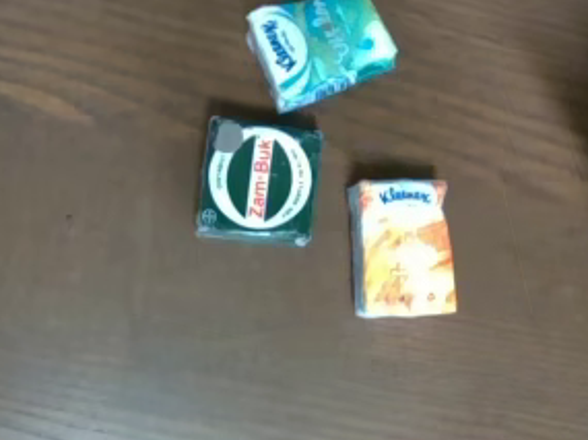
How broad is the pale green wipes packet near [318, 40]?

~6.8 cm

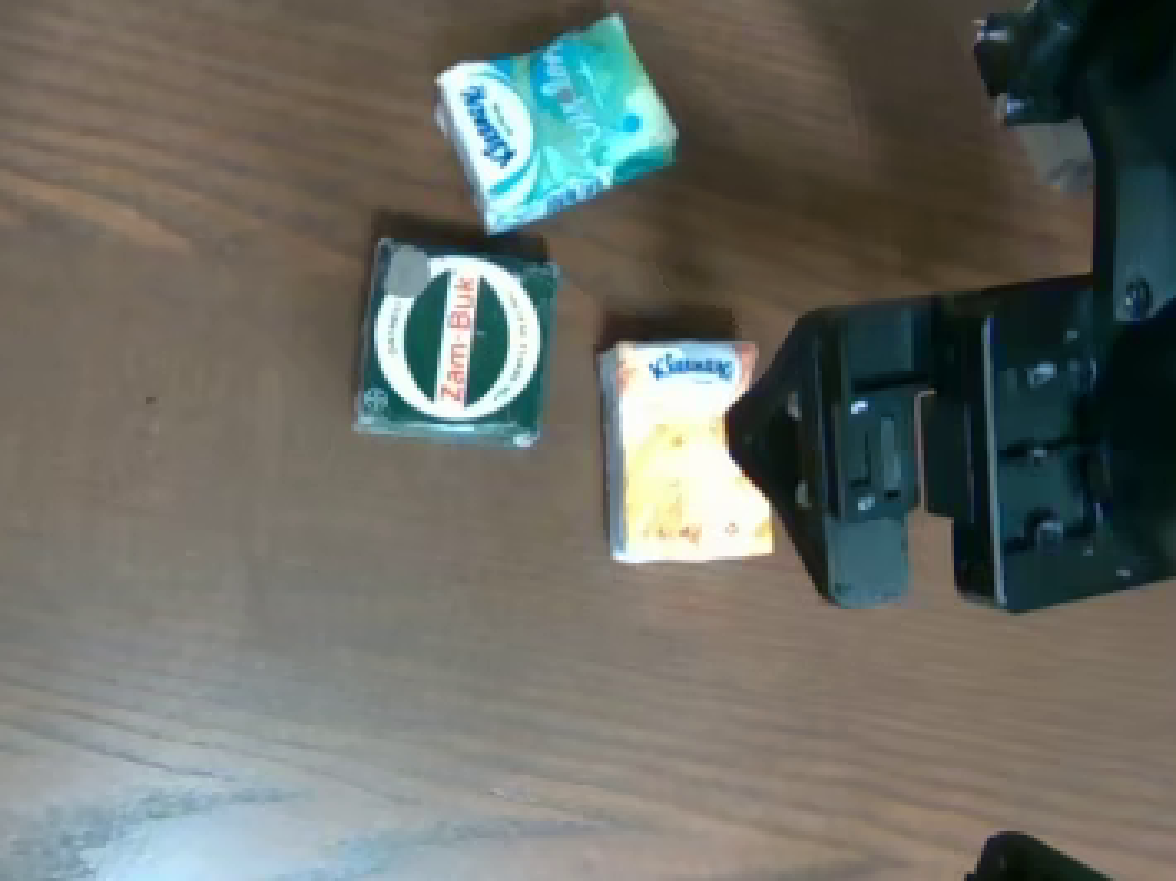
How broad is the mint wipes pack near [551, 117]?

~6.9 cm

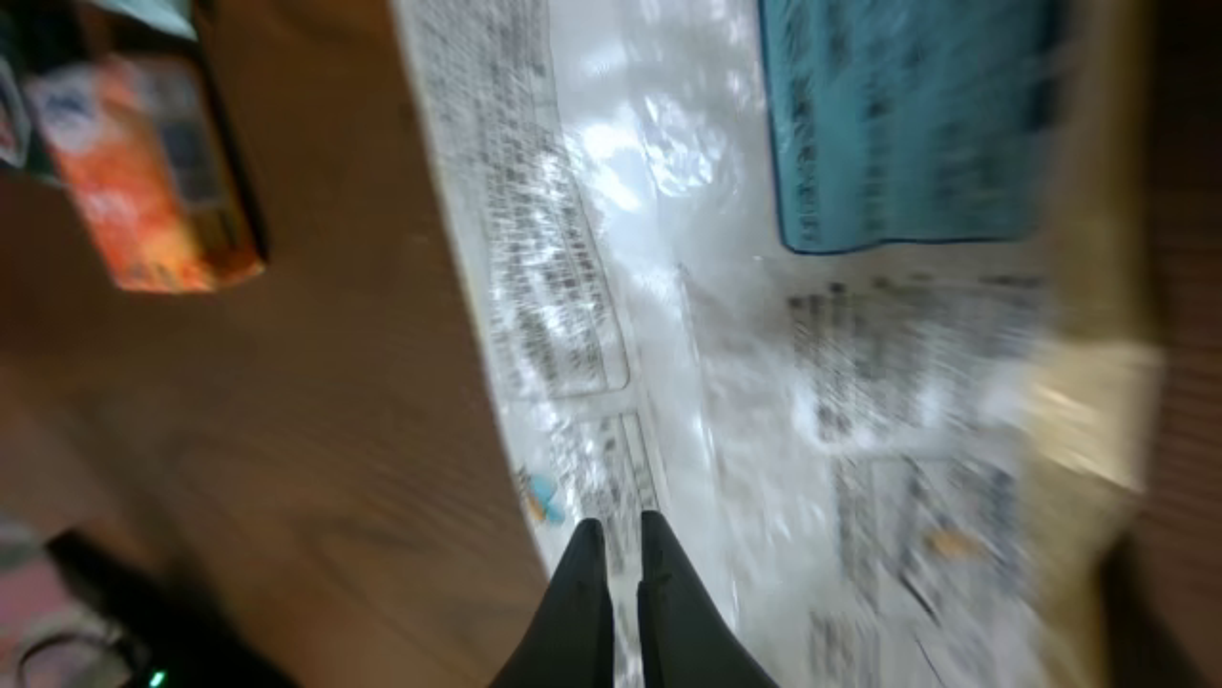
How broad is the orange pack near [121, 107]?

~5.3 cm

